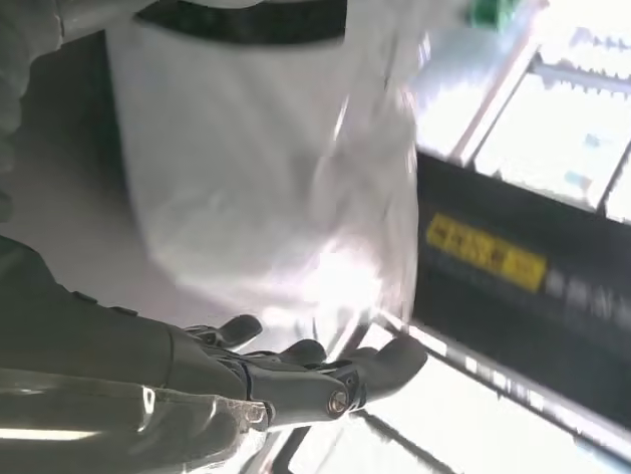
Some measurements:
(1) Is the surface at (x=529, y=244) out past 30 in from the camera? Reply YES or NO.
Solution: NO.
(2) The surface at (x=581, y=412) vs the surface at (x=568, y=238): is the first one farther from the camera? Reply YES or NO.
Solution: NO.
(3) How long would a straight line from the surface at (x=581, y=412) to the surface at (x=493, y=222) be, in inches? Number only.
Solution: 6.8
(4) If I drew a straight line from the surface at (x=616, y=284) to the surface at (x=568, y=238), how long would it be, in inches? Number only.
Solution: 2.1
